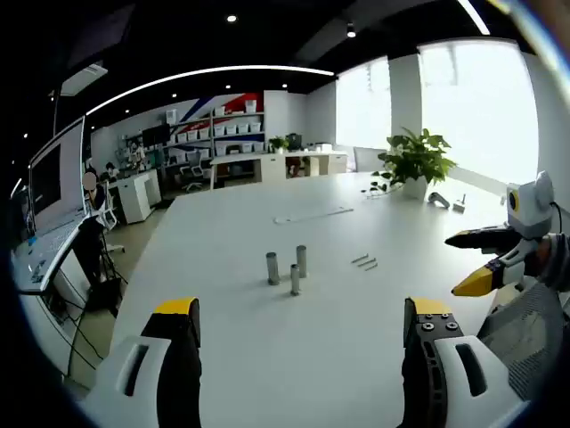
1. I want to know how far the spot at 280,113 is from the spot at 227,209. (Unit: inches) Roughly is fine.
approx. 206 in
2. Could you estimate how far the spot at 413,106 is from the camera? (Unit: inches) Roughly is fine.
approx. 81 in
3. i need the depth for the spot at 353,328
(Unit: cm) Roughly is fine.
approx. 25 cm
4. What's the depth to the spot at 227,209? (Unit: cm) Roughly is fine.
approx. 72 cm
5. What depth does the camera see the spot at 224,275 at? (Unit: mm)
approx. 362 mm
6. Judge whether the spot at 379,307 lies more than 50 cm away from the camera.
no
